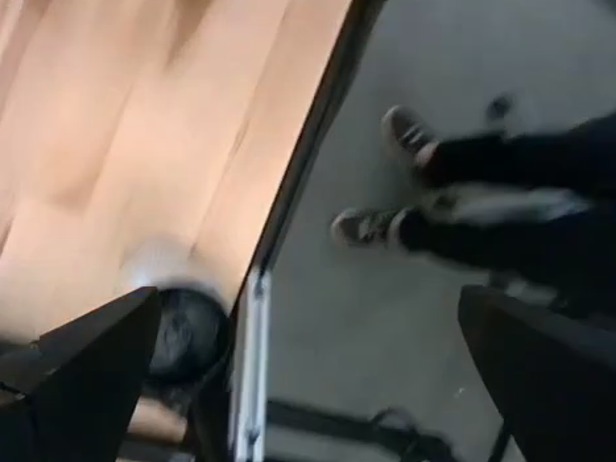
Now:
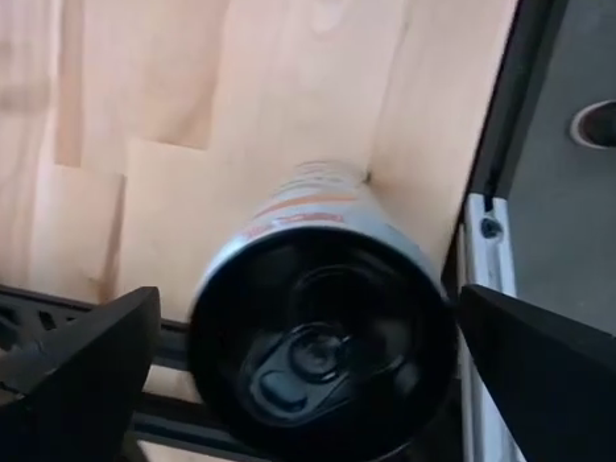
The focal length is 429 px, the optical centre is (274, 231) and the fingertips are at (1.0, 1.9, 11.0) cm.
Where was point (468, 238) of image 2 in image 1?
[246, 297]
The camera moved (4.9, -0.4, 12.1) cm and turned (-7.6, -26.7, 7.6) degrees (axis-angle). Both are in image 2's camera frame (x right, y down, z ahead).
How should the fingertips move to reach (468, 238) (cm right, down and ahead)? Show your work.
Same point in image 1: (246, 297)
Lens distortion: small
Without the rotation = (246, 297) rotated by (7.6, 26.7, -7.6) degrees = (461, 231)
Shift in x = 461 - 468 = -7 px, too small to triangulate
Depth ≈ 21.9 cm
Right of the camera = (x - centre x) · depth / focal length = (468 - 274) · 21.9 / 429 = 9.9 cm
Down from the camera = (y - centre y) · depth / focal length = (238 - 231) · 21.9 / 429 = 0.4 cm
From the fingertips = (right, down, depth) - fingertips = (9.9, 0.4, 21.9) - (1.0, 1.9, 11.0) = (8.9, -1.5, 10.9) cm
Between the fingers? no
